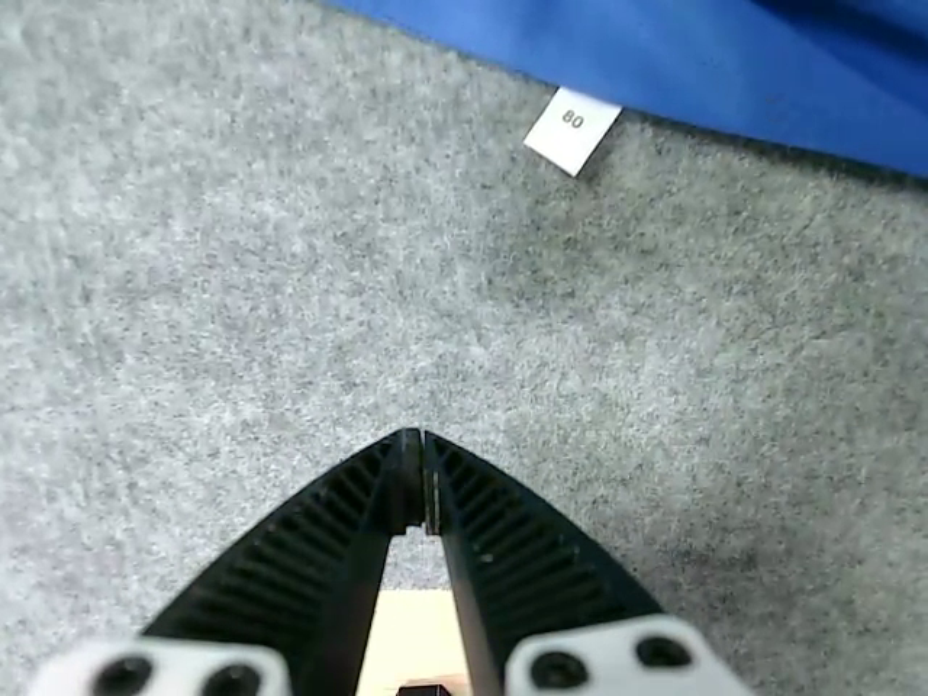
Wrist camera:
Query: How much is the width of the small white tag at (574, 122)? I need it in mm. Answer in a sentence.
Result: The physical width of the small white tag at (574, 122) comes out to 14 mm.
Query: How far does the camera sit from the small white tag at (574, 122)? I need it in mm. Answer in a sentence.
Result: From where the picture was taken, the small white tag at (574, 122) is about 147 mm away.
